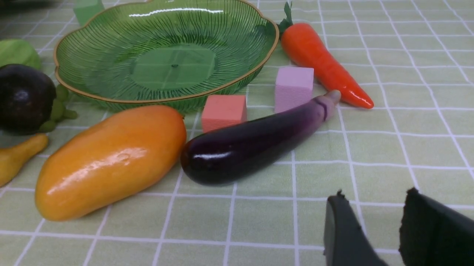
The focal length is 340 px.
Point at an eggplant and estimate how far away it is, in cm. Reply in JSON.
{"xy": [229, 152], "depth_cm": 24.6}
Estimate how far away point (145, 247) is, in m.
0.236
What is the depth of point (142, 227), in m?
0.248
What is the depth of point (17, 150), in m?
0.285
